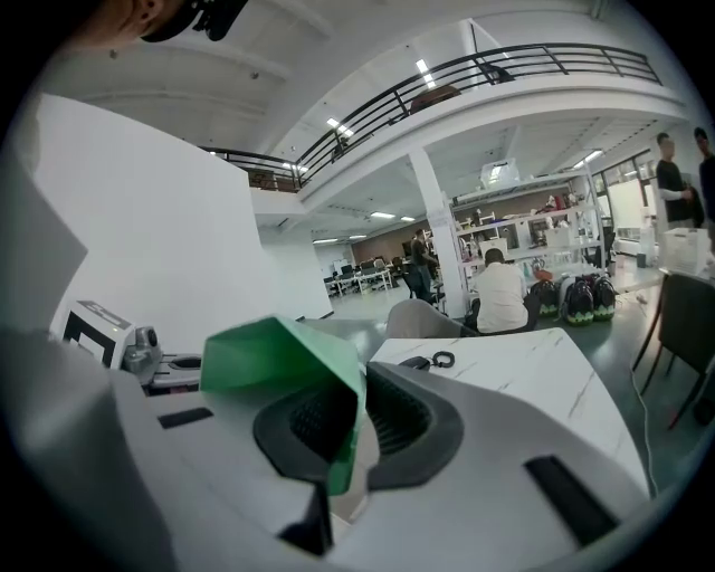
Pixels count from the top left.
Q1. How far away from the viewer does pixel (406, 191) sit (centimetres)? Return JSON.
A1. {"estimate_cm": 379}

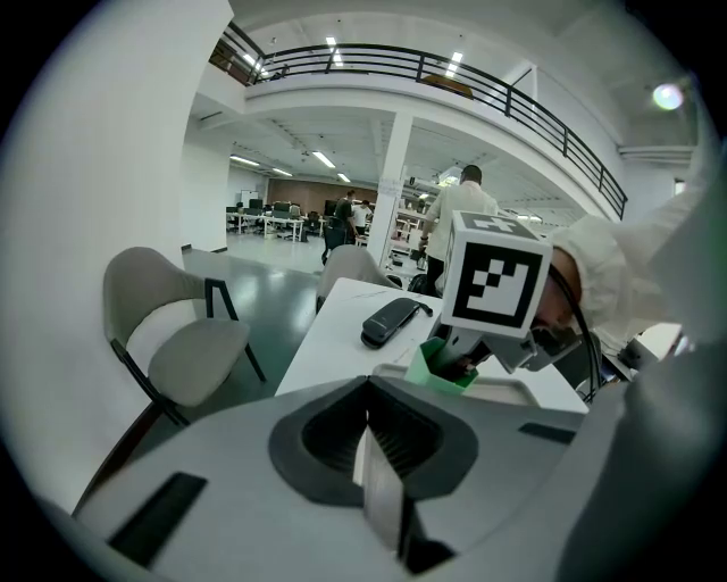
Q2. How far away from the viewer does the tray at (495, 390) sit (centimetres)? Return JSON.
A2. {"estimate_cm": 24}

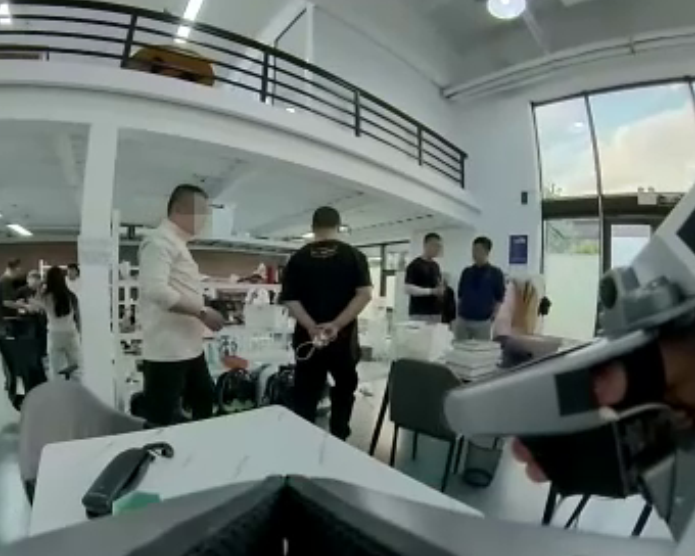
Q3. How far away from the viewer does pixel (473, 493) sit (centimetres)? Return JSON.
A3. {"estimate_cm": 158}

